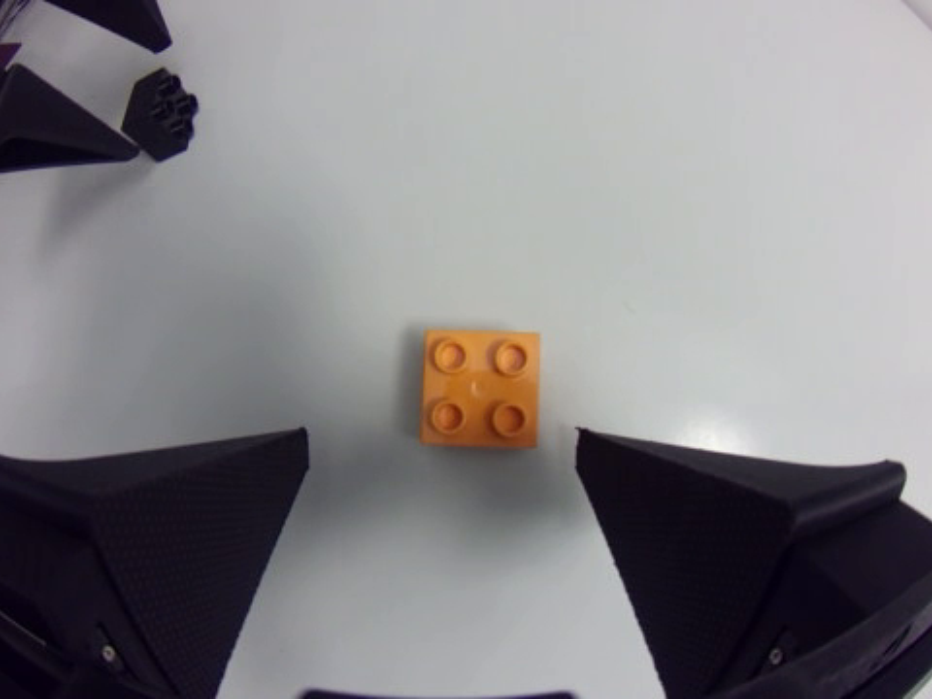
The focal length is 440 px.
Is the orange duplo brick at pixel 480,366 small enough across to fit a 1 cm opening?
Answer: No
